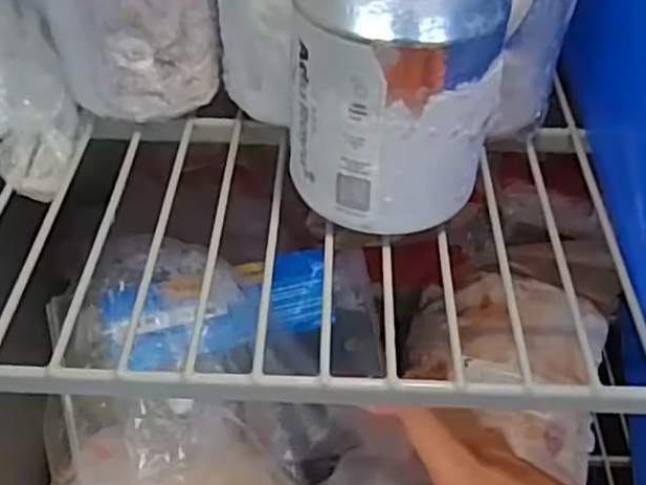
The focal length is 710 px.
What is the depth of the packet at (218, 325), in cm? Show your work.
Endpoints: (102, 332), (322, 291)
Real size ≈ 14.0 cm
Size in pixels = √((322 - 102)² + (332 - 291)²) = 224 px
Depth = focal length · real size / size in pixels = 710 · 14.0 / 224 = 44.4 cm
